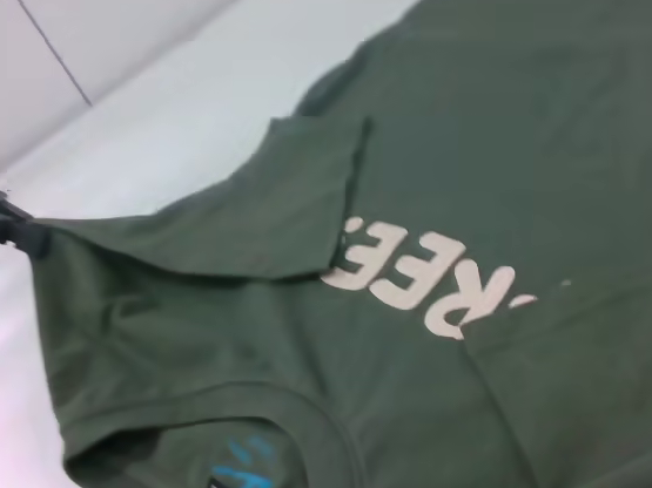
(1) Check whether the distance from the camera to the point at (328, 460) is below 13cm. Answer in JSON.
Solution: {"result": false}
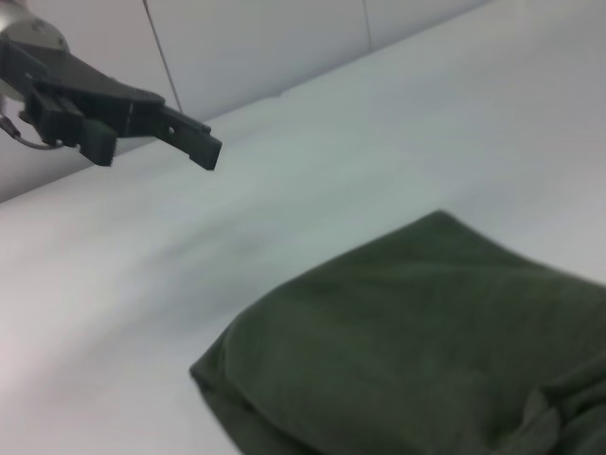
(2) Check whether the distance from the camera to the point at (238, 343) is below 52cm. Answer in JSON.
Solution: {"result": true}
